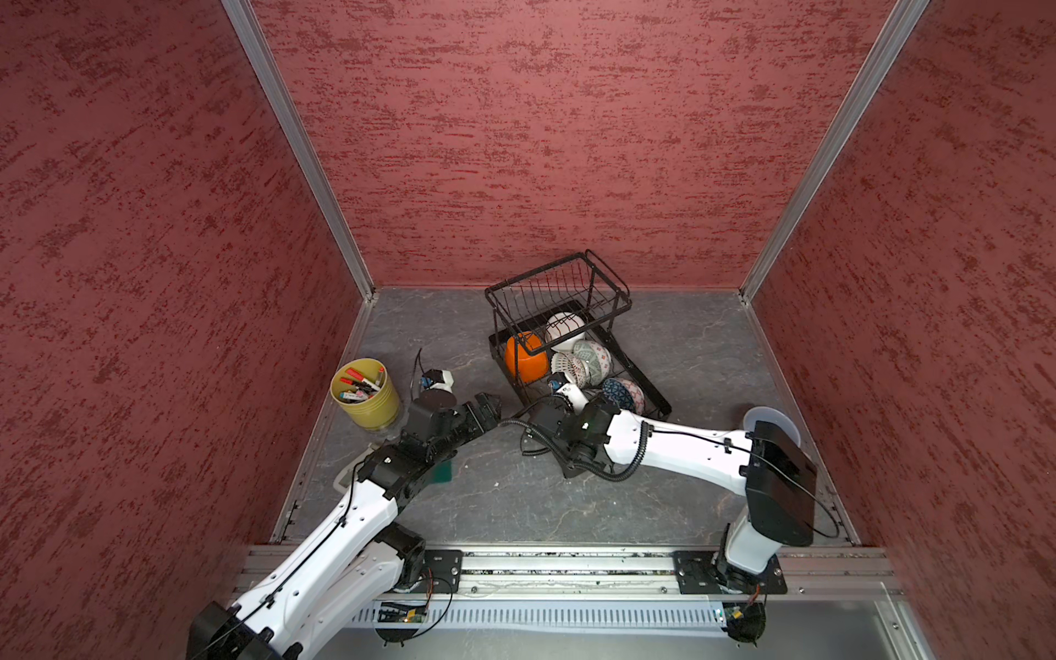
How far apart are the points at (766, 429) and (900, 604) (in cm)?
61.5
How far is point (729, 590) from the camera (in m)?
0.725
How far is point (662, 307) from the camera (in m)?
1.202
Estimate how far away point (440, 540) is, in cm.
79.0
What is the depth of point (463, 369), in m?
1.053
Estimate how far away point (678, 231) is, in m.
1.108
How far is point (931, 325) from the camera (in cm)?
68.7
